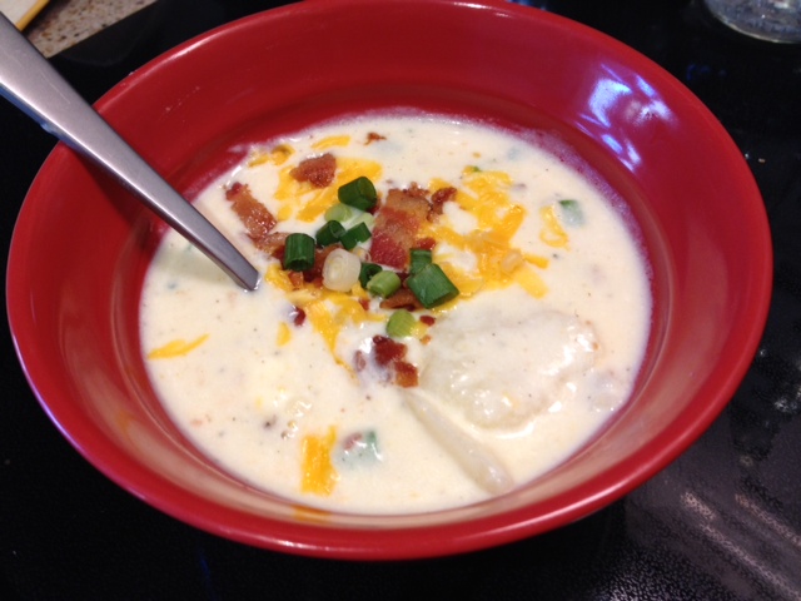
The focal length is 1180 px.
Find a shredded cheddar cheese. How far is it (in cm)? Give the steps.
Location: (318, 463)
Edges: (317, 493), (321, 436)
Size in the image = sqrt((321 - 317)^2 + (493 - 436)^2) = 57 px
Real size: about 1.2 cm
Distance from the camera = focal length * real size / size in the image = 1180 * 1.2 / 57 = 24.8 cm
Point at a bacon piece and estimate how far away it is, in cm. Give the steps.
Location: (397, 227)
Edges: (384, 264), (414, 188)
Size in the image = sqrt((414 - 384)^2 + (264 - 188)^2) = 82 px
Real size: about 2.0 cm
Distance from the camera = focal length * real size / size in the image = 1180 * 2.0 / 82 = 28.8 cm
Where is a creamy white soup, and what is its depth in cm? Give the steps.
Location: (399, 316)
Edges: (144, 353), (647, 278)
Size in the image = sqrt((647 - 144)^2 + (353 - 278)^2) = 509 px
Real size: about 11.4 cm
Distance from the camera = focal length * real size / size in the image = 1180 * 11.4 / 509 = 26.4 cm
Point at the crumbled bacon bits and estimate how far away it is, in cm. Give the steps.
Location: (252, 214)
Edges: (233, 184), (269, 244)
Size in the image = sqrt((269 - 233)^2 + (244 - 184)^2) = 70 px
Real size: about 1.7 cm
Distance from the camera = focal length * real size / size in the image = 1180 * 1.7 / 70 = 28.7 cm
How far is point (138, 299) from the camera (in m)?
0.275
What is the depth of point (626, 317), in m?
0.264
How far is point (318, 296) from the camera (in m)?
0.270
